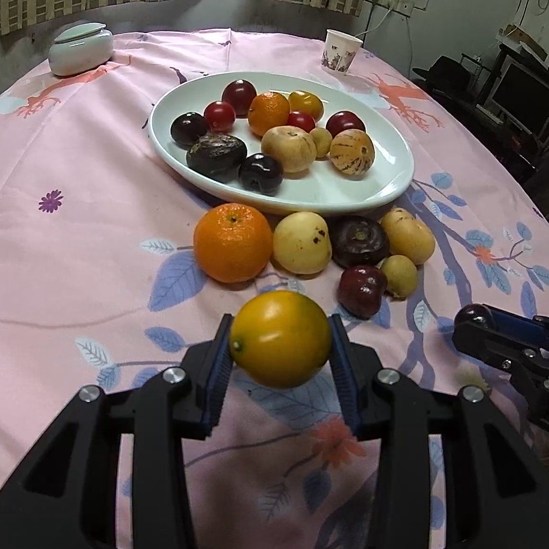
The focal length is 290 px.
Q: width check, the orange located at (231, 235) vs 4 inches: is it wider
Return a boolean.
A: false
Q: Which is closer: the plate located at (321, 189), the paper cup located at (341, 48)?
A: the plate
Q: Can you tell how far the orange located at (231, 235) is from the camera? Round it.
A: 6 inches
